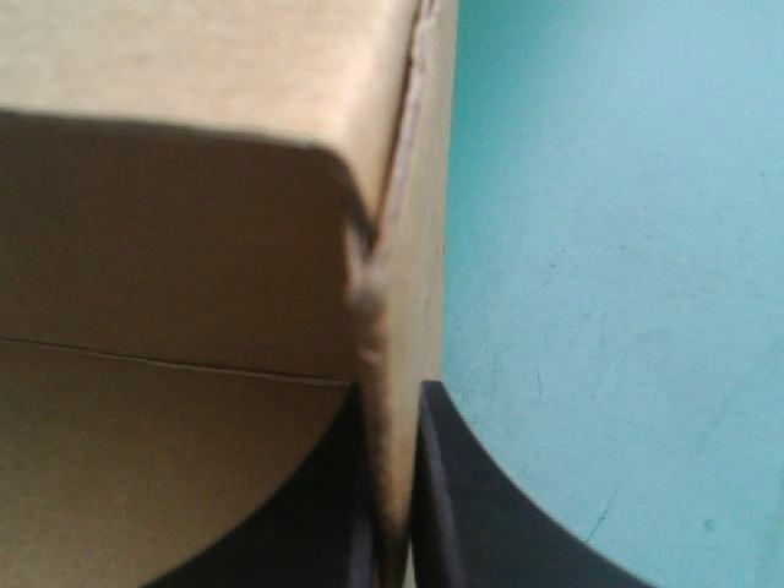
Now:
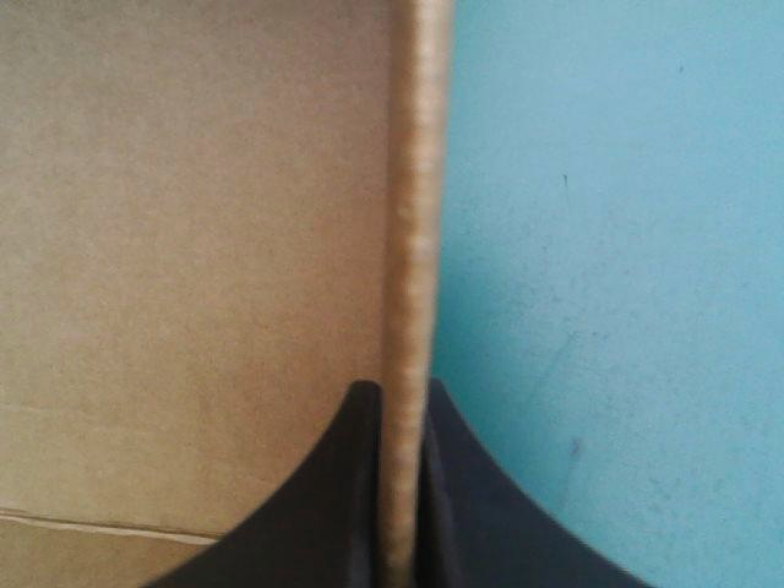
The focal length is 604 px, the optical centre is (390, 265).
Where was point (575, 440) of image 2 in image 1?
[781, 464]
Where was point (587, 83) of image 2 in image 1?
[776, 91]
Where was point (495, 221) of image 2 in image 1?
[672, 197]
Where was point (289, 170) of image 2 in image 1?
out of view
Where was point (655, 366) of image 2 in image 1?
out of view
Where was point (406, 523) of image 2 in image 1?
moved
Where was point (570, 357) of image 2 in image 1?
[770, 360]
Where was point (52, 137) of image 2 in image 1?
out of view
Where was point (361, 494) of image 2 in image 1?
on the gripper
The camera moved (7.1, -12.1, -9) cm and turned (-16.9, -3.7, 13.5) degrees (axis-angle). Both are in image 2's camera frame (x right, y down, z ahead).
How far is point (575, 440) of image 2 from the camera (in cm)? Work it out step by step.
In image 1: (781, 464)
Lens distortion: small
With the camera's turn undone = (781, 464) rotated by (16.9, 3.7, -13.5) degrees = (842, 184)
Disparity in x = 842 - 575 = 267 px
Pixels from centre = 842 - 390 = 452 px
Depth = (focal length * move right - pixels from centre * move ahead) / disparity = (604 * 7.1 - 452 * (-9)) / 267 = (4288.4 - (-4068)) / 267 = 8356.4 / 267 = 31.3 cm
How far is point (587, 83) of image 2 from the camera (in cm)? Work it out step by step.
In image 1: (776, 91)
Lens distortion: small
With the camera's turn undone = (776, 91) rotated by (16.9, 3.7, -13.5) degrees = (821, -259)
Disparity in y = -259 - 83 = -342 px
Pixels from centre = -259 - 265 = -524 px
Depth = (focal length * move down - pixels from centre * move ahead) / disparity = (604 * (-12.1) - (-524) * (-9)) / (-342) = (-7308.4 - 4716) / (-342) = -12024.4 / (-342) = 35.2 cm
